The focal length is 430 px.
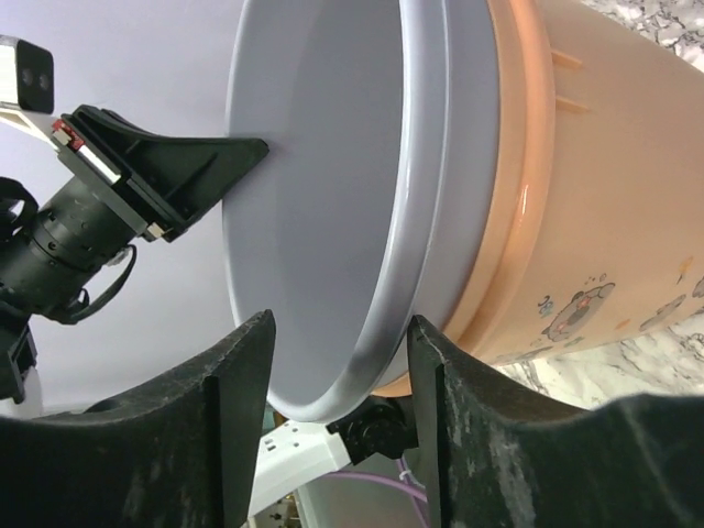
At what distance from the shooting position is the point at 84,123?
0.911 feet

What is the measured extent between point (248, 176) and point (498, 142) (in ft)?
0.74

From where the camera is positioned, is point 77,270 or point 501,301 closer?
point 501,301

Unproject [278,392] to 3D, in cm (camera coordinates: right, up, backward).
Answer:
(-3.8, -6.3, -21.6)

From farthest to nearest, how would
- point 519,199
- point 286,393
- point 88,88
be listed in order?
point 88,88
point 286,393
point 519,199

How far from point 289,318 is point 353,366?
0.14m

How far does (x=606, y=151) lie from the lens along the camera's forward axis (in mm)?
158

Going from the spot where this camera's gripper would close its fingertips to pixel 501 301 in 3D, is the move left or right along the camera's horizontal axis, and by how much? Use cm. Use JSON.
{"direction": "right", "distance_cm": 5.6}

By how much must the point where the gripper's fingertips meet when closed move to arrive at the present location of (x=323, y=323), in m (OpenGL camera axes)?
(-0.014, -0.016, -0.124)

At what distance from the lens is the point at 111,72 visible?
0.46 meters

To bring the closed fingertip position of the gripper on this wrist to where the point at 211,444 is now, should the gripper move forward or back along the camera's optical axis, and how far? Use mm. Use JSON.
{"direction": "back", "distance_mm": 62}

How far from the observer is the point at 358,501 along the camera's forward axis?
71.3 cm

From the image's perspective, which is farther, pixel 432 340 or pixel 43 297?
pixel 43 297

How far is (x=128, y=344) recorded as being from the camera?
0.66 meters

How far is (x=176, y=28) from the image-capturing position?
463mm

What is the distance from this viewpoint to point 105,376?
2.225 feet

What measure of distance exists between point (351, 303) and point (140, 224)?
15.0cm

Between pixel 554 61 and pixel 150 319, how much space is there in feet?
2.13

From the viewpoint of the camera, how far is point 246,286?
0.977 ft

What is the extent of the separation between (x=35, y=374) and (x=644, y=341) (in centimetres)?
47.7

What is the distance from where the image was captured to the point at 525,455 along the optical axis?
0.05m

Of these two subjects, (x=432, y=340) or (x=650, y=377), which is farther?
(x=650, y=377)

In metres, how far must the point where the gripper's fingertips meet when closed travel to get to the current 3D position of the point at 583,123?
0.11

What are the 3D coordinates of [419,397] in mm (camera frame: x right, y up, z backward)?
(17, -34, -111)

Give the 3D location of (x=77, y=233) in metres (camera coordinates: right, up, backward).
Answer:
(-0.191, 0.023, -0.293)

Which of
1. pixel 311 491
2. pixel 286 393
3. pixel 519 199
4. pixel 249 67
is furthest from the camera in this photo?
pixel 311 491

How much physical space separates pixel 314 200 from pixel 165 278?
402 mm
